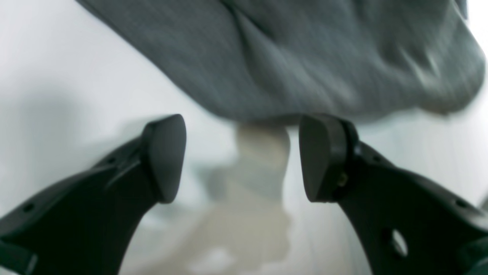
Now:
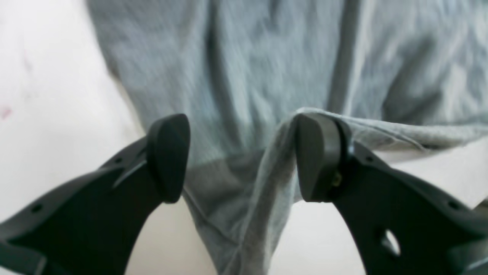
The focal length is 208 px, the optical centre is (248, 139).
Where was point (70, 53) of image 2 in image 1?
out of view
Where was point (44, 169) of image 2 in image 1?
out of view
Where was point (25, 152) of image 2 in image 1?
out of view
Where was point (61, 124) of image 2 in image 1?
out of view
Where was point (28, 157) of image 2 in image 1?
out of view
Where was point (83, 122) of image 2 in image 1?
out of view
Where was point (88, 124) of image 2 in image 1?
out of view
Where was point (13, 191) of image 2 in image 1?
out of view
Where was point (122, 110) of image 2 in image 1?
out of view
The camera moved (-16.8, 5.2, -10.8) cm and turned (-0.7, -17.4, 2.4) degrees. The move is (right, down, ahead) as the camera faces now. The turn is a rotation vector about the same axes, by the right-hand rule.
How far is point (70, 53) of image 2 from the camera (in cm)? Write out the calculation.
In image 1: out of view, so can't triangulate
Depth by eye ≈ 26.1 cm
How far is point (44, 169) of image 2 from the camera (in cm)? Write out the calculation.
In image 1: out of view, so can't triangulate
Depth by eye ≈ 25.0 cm
